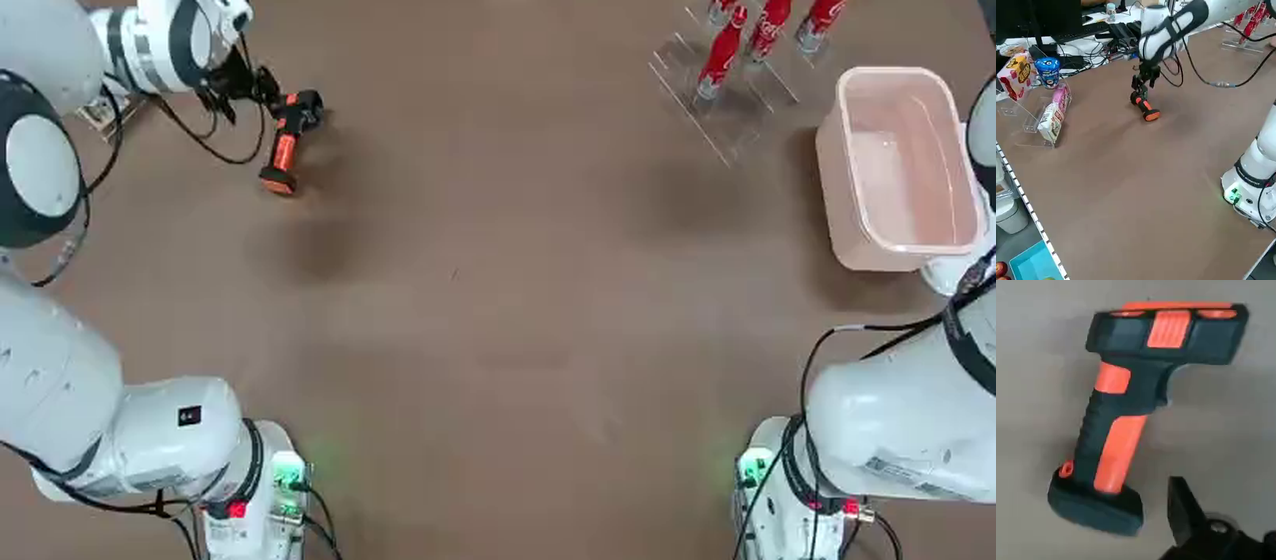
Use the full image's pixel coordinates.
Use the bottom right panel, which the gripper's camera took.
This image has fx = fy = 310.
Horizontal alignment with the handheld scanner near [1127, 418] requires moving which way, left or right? right
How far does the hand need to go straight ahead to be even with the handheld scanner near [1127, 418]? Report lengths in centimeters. 6 cm
